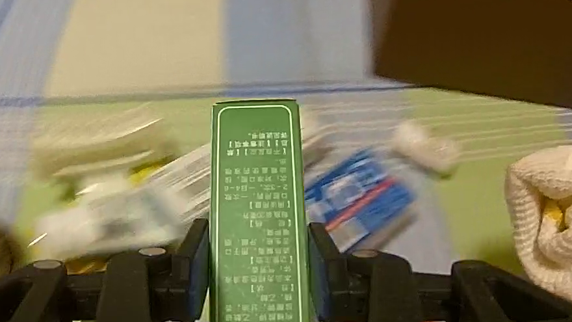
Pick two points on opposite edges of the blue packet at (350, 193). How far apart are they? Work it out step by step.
Real size ≈ 5.3 cm
Edges: (329, 169), (385, 232)
Size in pixels = √((385 - 329)² + (232 - 169)²) = 84 px
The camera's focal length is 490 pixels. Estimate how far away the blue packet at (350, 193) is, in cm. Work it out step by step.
Depth = focal length × real size / size in pixels = 490 × 5.3 / 84 = 30.9 cm
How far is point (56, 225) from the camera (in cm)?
24.3
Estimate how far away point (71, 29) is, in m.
0.41
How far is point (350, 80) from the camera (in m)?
0.39
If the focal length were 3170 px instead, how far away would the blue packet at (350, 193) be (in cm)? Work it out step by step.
Depth = focal length × real size / size in pixels = 3170 × 5.3 / 84 = 200.0 cm
